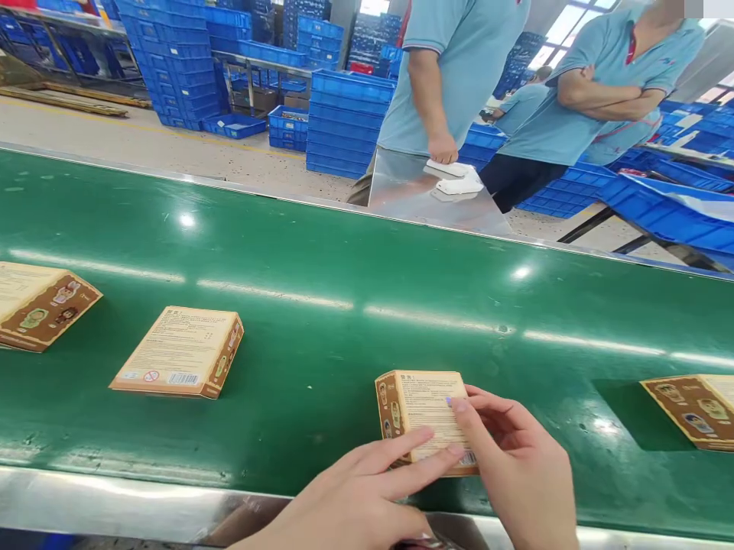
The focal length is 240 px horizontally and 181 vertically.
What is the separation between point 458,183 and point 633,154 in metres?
6.52

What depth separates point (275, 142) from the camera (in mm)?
2364

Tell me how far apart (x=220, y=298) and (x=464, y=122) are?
1124mm

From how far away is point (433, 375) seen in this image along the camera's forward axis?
262 mm

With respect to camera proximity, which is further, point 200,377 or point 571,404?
point 571,404

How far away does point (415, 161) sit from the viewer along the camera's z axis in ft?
3.40

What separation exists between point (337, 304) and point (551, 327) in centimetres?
38.8

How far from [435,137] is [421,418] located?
3.328ft

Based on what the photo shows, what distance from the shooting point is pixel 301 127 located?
231.8 cm

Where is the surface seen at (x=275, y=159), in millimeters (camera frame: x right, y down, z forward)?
(-860, -1416, 2210)

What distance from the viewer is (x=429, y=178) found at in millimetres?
1022

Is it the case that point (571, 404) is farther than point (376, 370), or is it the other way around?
point (571, 404)

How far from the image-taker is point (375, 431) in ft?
0.87

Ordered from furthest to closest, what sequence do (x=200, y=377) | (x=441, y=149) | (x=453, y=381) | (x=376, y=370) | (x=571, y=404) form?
1. (x=441, y=149)
2. (x=571, y=404)
3. (x=376, y=370)
4. (x=453, y=381)
5. (x=200, y=377)

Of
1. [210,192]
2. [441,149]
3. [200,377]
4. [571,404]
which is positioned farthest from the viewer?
[441,149]

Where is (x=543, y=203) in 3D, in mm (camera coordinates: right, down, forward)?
(1792, -973, 2795)

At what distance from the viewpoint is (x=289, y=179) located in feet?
6.52

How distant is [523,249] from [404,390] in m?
0.61

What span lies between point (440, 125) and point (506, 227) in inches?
19.56

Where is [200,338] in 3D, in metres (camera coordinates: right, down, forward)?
(-0.165, 0.084, 0.220)

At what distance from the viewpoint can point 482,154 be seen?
2049 millimetres

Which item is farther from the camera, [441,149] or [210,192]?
[441,149]

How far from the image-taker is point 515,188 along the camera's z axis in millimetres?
1476
